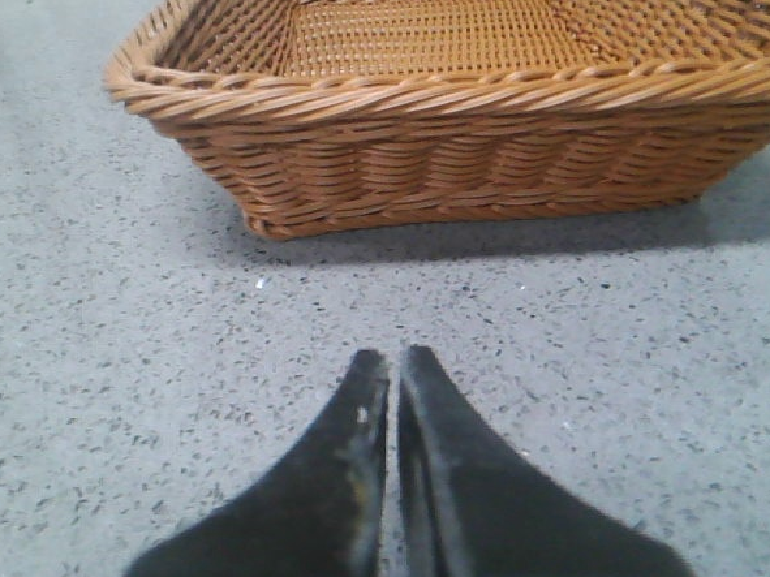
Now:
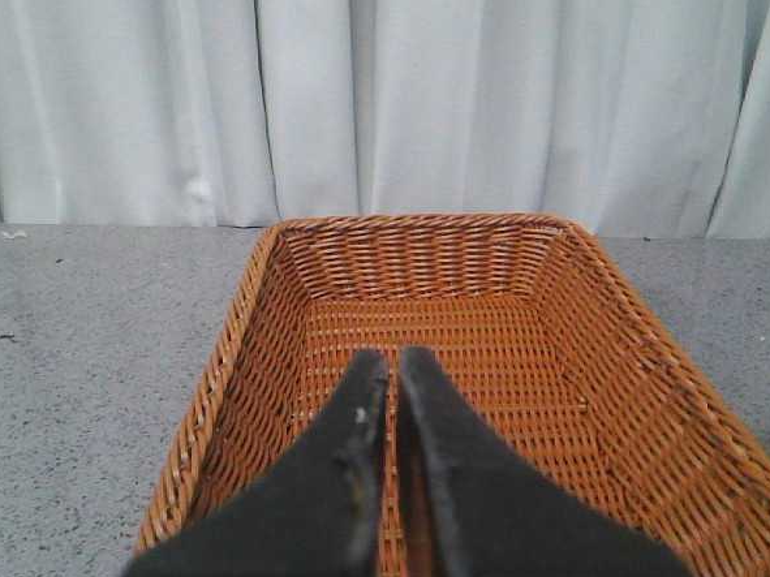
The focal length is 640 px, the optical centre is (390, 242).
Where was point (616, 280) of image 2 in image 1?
out of view
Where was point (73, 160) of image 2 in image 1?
out of view
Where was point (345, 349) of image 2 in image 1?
[339, 35]
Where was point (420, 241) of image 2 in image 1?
out of view
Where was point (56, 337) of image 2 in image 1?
[30, 48]
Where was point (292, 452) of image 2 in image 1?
on the gripper
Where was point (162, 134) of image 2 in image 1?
out of view
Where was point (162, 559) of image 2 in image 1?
on the gripper
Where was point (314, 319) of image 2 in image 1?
[304, 18]
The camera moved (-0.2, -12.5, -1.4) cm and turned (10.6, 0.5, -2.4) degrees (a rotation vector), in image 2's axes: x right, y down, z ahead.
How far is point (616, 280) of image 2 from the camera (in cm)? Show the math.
Match in image 1: out of view, so can't triangulate
Depth ≈ 40.2 cm
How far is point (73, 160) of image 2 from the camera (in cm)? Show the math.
Match in image 1: out of view, so can't triangulate
Depth ≈ 61.7 cm
